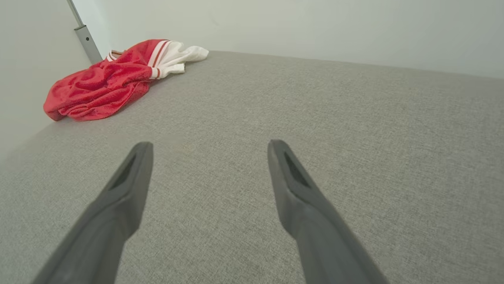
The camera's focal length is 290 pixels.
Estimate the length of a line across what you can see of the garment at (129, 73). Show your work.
Physical size ≈ 25.3 cm
Edge pixels: (50, 116), (183, 45)
Size in the image = √((183 - 50)² + (116 - 45)²) = 151 px
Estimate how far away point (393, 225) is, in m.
0.18
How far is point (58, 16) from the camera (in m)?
0.97
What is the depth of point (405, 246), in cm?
17.2
